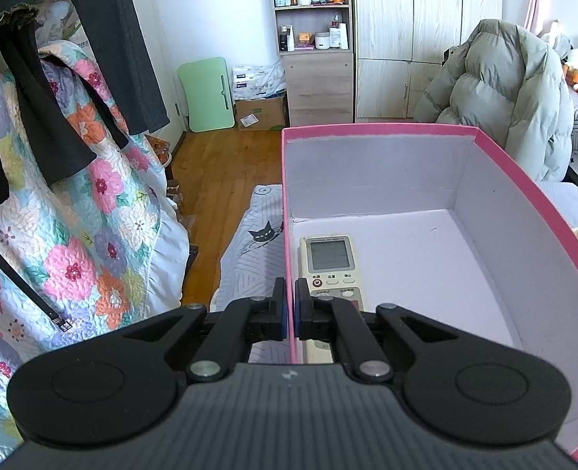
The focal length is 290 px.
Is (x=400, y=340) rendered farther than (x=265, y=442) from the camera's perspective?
Yes

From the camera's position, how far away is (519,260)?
0.198 meters

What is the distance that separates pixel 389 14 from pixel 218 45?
4.038 feet

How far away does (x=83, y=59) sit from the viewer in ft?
1.751

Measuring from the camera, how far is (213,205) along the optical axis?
1542 millimetres

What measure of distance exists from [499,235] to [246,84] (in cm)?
199.6

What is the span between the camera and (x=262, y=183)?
1.648 m

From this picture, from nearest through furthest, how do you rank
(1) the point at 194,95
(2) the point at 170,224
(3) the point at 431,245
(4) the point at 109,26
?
(3) the point at 431,245 < (4) the point at 109,26 < (2) the point at 170,224 < (1) the point at 194,95

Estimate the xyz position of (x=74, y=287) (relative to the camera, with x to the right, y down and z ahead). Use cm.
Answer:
(-50.1, 13.1, 53.6)

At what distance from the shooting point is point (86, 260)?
56.9 centimetres

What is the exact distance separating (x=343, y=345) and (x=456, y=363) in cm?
3.0

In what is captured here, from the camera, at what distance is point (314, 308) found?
102 mm

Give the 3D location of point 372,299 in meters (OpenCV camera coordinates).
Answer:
(0.074, 0.057, 0.245)

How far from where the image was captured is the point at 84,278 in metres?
0.561

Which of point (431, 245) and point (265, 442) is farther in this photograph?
point (431, 245)

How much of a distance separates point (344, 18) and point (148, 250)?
1.789m

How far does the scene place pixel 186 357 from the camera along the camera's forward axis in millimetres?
74

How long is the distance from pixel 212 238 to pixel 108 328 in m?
0.753

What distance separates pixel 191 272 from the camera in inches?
48.26

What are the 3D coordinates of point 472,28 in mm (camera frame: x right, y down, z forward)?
(1274, -1395, 1300)

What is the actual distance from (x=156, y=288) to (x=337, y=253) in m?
0.856

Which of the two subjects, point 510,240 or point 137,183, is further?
point 137,183

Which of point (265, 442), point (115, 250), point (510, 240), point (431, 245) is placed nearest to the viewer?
point (265, 442)
